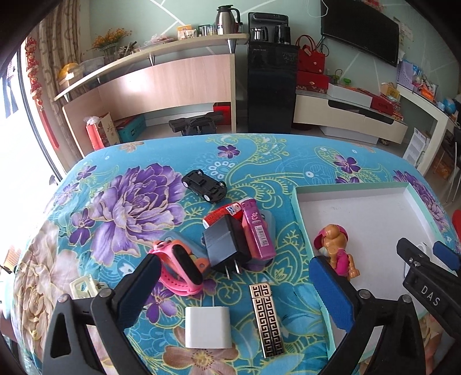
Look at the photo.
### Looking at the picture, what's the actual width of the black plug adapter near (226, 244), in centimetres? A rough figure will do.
Around 4 cm.

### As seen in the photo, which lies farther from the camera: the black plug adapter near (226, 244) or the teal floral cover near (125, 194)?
The teal floral cover.

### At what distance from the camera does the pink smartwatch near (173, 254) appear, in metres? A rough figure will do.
Around 0.15 m.

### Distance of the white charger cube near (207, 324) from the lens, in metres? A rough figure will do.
Around 0.13 m.

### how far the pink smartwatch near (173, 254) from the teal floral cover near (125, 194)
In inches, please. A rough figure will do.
Around 8 in.

